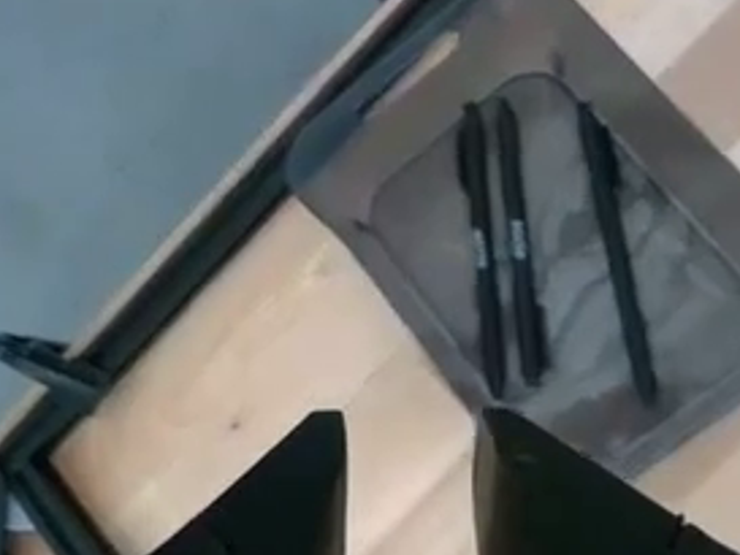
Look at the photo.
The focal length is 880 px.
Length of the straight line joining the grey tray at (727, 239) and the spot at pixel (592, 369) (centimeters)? 8.2
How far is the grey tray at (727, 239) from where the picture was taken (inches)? 15.4
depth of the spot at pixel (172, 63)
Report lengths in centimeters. 153.6
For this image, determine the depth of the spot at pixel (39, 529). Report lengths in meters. 0.456
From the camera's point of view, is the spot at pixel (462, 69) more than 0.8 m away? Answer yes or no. No.
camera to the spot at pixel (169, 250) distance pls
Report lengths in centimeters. 47.2
